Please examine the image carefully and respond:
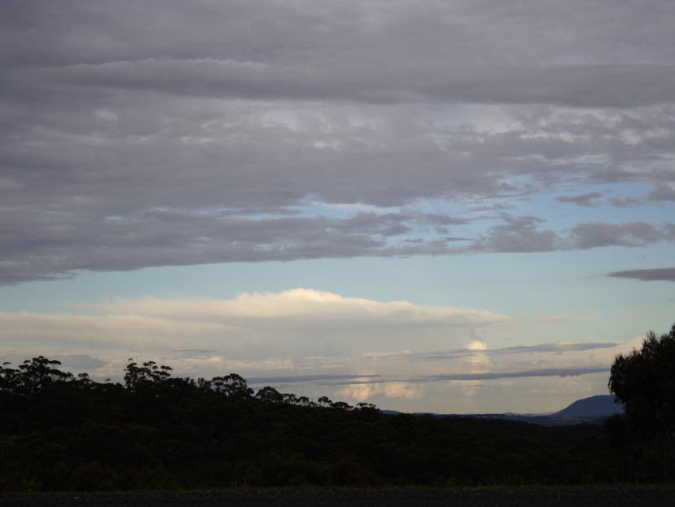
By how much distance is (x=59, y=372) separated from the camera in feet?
189

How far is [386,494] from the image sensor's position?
20.4m

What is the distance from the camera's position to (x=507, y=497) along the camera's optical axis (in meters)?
19.7

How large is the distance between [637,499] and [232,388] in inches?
2063

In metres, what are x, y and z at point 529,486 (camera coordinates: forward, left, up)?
(22.12, -5.08, -6.15)

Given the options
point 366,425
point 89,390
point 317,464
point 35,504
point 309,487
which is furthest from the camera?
point 89,390

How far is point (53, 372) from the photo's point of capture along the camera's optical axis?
2249 inches

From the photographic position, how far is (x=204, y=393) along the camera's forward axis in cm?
6153

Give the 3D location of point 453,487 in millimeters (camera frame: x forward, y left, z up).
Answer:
(22056, -3047, -6172)

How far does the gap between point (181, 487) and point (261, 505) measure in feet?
18.5

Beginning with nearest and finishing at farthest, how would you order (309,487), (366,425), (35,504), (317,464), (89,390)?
1. (35,504)
2. (309,487)
3. (317,464)
4. (366,425)
5. (89,390)

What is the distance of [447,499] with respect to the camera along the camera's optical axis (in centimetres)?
1965

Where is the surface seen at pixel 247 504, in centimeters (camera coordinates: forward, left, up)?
(1882, 204, -564)

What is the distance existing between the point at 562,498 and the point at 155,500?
30.8 ft

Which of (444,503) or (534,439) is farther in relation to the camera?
(534,439)

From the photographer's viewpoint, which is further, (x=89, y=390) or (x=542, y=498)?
(x=89, y=390)

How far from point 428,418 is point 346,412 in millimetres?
5606

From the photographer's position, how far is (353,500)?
19.4 m

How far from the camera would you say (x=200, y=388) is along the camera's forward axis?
6434cm

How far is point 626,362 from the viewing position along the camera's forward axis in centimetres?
2811

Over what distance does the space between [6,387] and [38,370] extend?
386 centimetres

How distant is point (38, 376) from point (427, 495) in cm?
4174

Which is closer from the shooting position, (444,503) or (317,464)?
(444,503)
